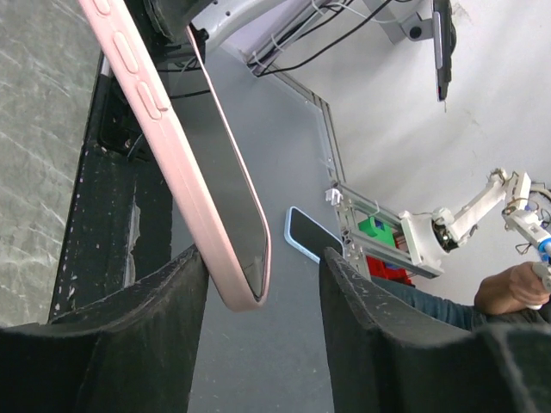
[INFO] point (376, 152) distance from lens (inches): 60.2
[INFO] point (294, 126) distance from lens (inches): 32.7
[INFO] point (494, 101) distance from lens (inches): 53.2
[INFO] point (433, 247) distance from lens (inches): 36.4
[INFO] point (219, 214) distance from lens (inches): 5.1
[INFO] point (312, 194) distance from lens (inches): 29.7
